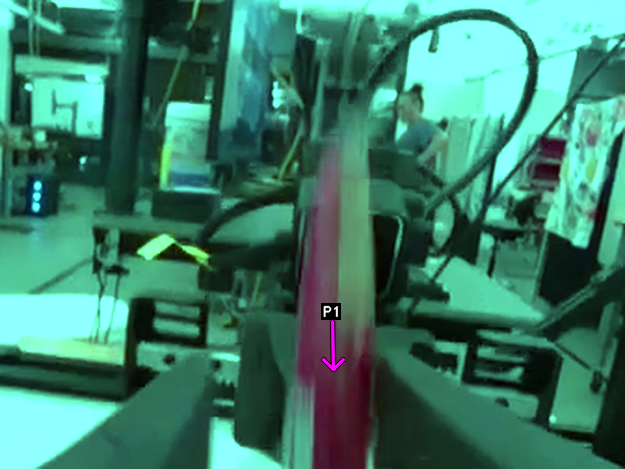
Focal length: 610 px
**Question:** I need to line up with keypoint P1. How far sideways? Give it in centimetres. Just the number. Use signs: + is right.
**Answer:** 0.5

